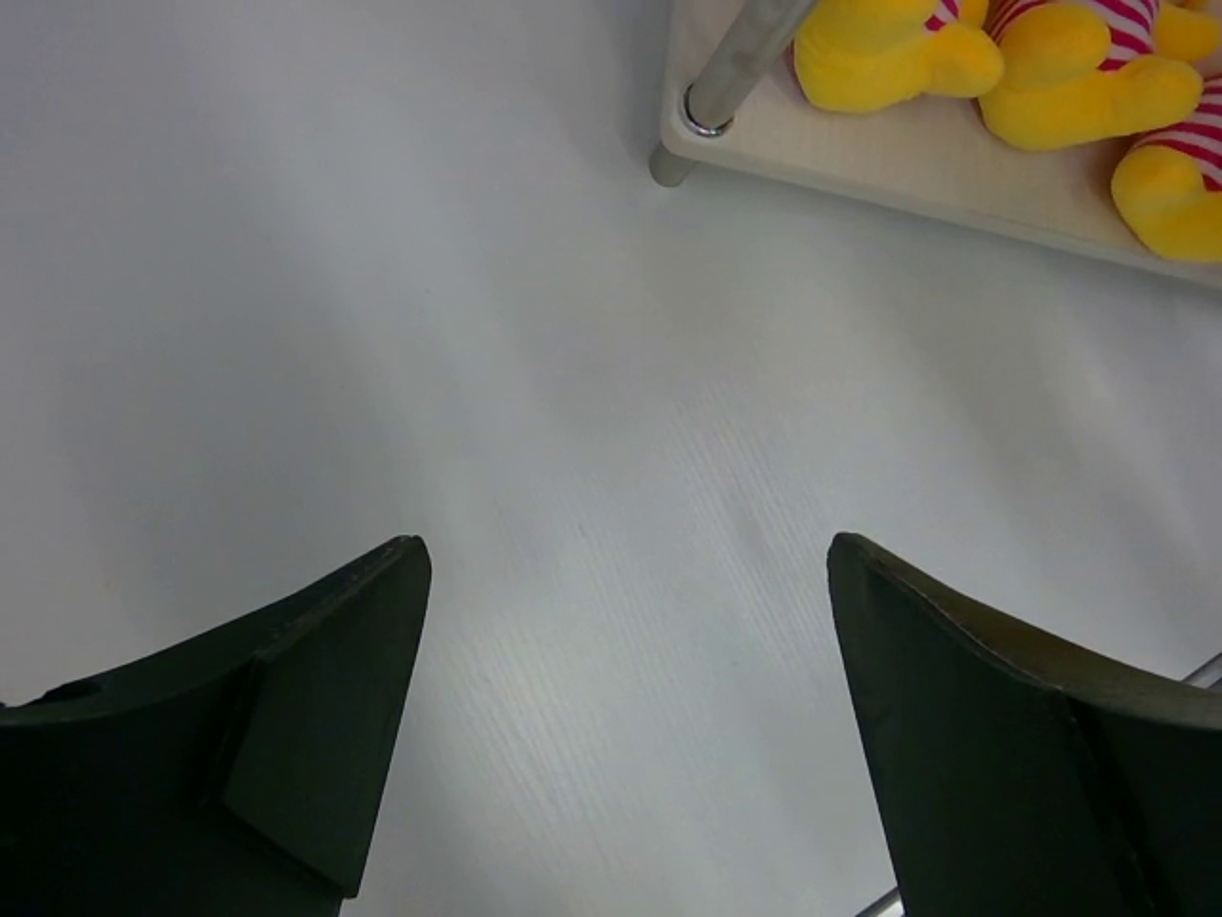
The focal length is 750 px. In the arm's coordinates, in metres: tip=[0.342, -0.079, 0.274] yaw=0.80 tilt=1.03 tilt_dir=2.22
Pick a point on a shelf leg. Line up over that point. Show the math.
Shelf leg: at (766, 27)
Where the gripper would land: (509, 562)
Error right in the image: about 0.084 m
Error up in the image: about 0.213 m
Image right, in the arm's axes = (cos(yaw), sin(yaw)) = (cos(0.80), sin(0.80)) = (0.697, 0.717)
Image up, in the arm's axes = (-sin(yaw), cos(yaw)) = (-0.717, 0.697)
Move = error right * image right + error up * image up = 0.084 * (0.697, 0.717) + 0.213 * (-0.717, 0.697) = (-0.094, 0.209) m
Target = tip + move = (0.342, -0.079) + (-0.094, 0.209) = (0.248, 0.130) m
Distance to move = sqrt((-0.094)^2 + 0.209^2) = 0.229 m
Lined up before the move (within 0.02 m)? 0.229 >= 0.02, so no
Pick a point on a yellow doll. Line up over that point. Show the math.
Yellow doll: at (867, 56)
Where the gripper would land: (509, 562)
Error right in the image: about 0.145 m
Error up in the image: about 0.227 m
Image right, in the arm's axes = (cos(yaw), sin(yaw)) = (cos(0.80), sin(0.80)) = (0.697, 0.717)
Image up, in the arm's axes = (-sin(yaw), cos(yaw)) = (-0.717, 0.697)
Move = error right * image right + error up * image up = 0.145 * (0.697, 0.717) + 0.227 * (-0.717, 0.697) = (-0.062, 0.262) m
Target = tip + move = (0.342, -0.079) + (-0.062, 0.262) = (0.280, 0.183) m
Distance to move = sqrt((-0.062)^2 + 0.262^2) = 0.269 m
Lined up before the move (within 0.02 m)? 0.269 >= 0.02, so no
